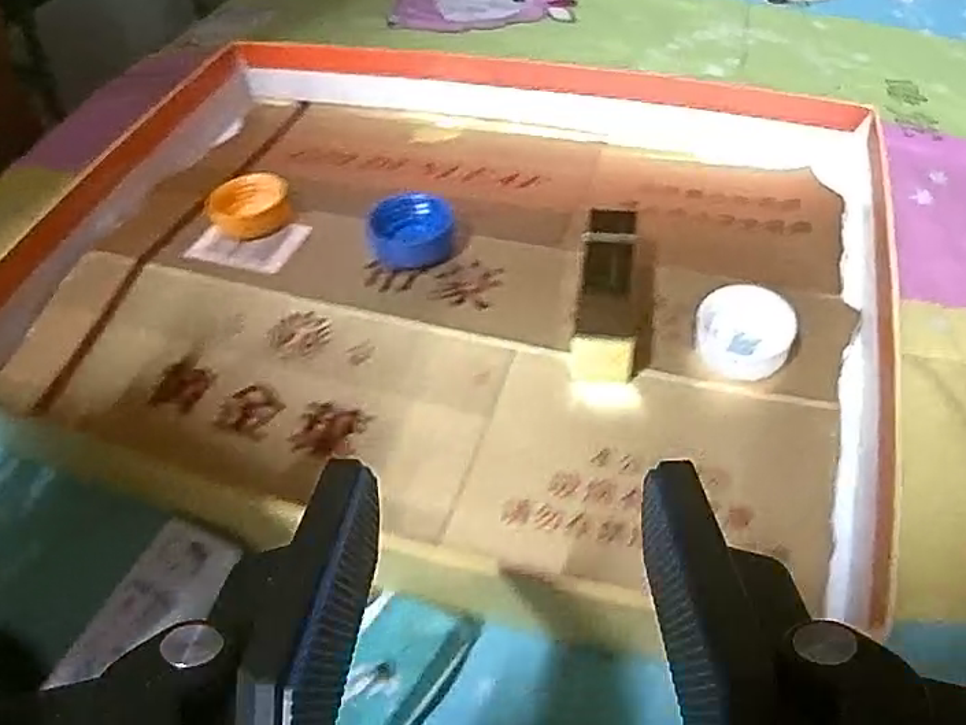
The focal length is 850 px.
Sorting detections by x descending, would the white plastic bottle cap at pixel (748,329) come before or after an object sitting exactly at the image centre?
a) before
b) after
a)
A card covers exactly one half of the image, right or left. Which half must it be if the white plastic bottle cap at pixel (748,329) is showing?
a) left
b) right
a)
